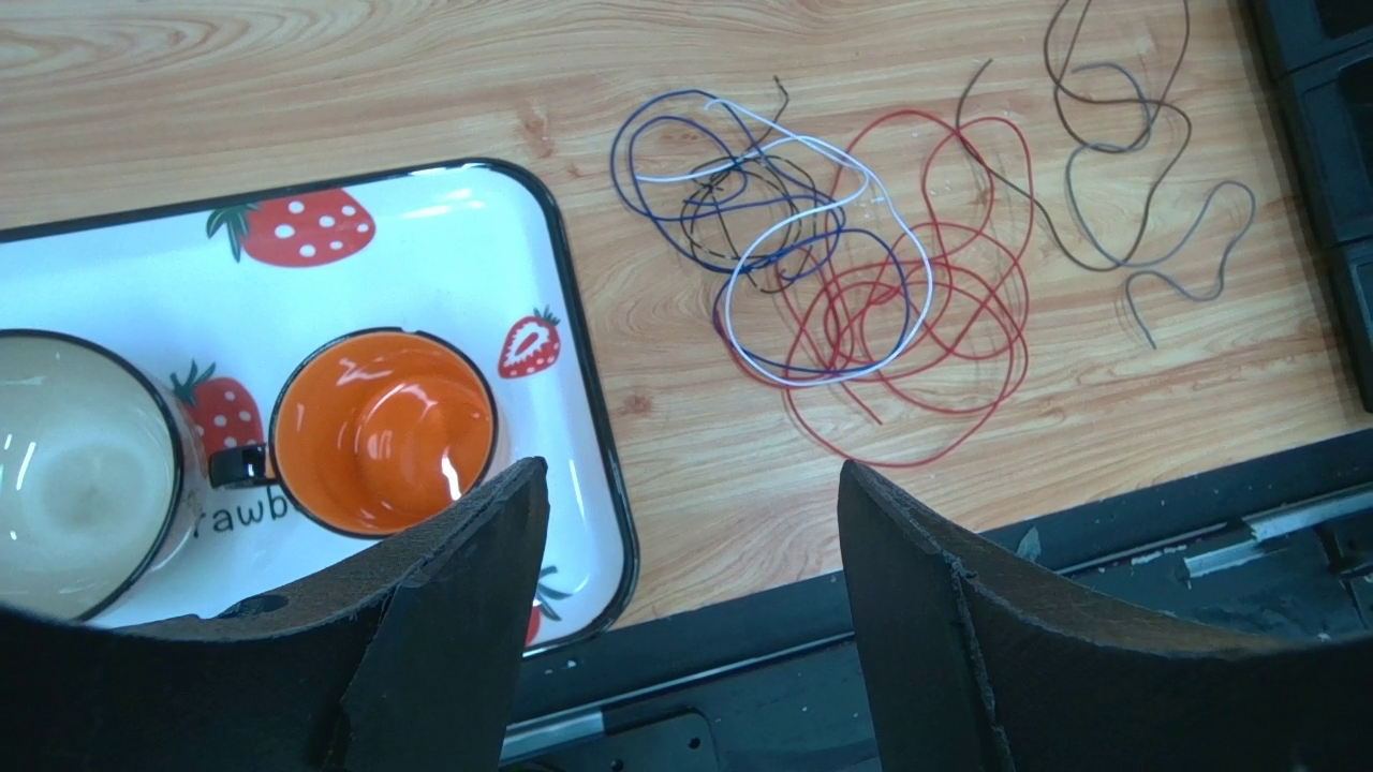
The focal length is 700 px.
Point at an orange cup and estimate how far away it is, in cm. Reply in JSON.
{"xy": [379, 427], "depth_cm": 34.7}
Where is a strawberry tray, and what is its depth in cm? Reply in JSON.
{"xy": [484, 209], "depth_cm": 38.7}
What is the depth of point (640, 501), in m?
0.38
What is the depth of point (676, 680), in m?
0.38
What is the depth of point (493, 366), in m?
0.38
